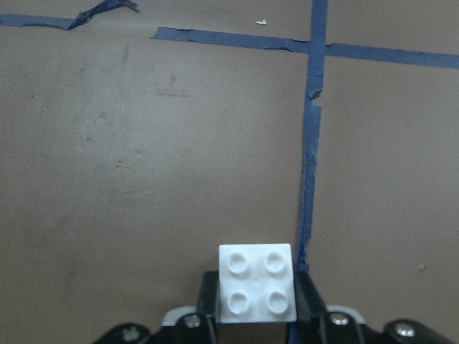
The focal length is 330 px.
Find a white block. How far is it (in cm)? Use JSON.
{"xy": [255, 272], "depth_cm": 14.5}
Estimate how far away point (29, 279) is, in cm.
16.7
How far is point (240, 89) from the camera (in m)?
0.201
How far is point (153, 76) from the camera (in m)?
0.208
